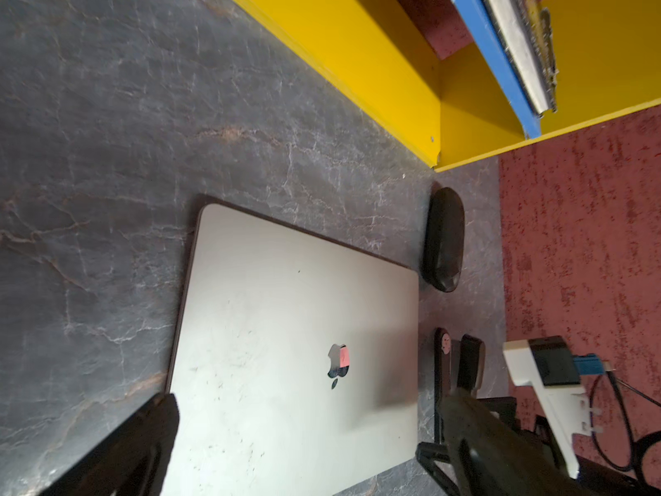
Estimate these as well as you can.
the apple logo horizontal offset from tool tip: right: 2.9 centimetres
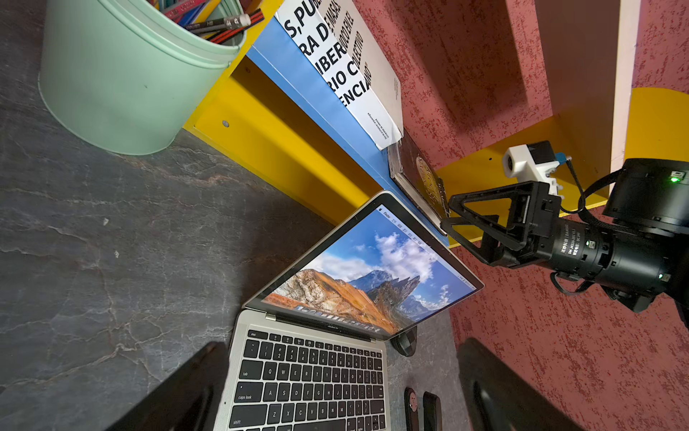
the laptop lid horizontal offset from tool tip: right: 4.5 centimetres
